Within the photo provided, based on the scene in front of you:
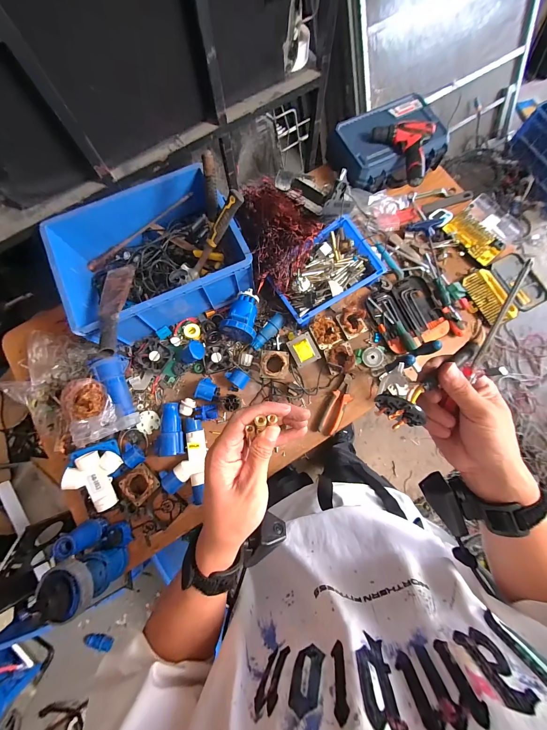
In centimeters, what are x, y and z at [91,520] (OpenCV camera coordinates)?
(-47.6, 40.6, 70.7)

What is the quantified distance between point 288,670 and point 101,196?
104.0 centimetres

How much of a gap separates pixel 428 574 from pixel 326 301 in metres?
0.652

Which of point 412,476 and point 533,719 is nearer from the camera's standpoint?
point 533,719

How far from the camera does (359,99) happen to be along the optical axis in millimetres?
1395

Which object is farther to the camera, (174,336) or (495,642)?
(174,336)

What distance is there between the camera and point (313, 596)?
292 mm

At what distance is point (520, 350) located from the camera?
168.2cm

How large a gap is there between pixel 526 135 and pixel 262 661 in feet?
9.520

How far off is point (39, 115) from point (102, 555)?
1.003m

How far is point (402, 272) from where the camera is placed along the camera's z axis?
0.854 m

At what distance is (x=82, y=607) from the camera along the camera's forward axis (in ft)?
1.826

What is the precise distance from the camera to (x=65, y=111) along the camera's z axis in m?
0.600

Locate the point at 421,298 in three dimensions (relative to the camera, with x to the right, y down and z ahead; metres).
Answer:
(0.475, -0.215, 0.872)

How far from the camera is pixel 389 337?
841 mm

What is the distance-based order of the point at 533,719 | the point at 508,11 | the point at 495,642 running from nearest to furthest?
1. the point at 533,719
2. the point at 495,642
3. the point at 508,11

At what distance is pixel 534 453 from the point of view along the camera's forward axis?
5.037ft

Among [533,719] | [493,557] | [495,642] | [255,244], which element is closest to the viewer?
[533,719]

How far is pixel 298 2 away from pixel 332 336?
874mm

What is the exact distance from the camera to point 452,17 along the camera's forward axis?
1.428 metres

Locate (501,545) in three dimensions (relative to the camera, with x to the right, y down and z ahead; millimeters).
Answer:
(246, 194, 292)

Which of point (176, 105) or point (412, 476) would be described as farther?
point (412, 476)

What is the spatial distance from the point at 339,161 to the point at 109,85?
0.666 m
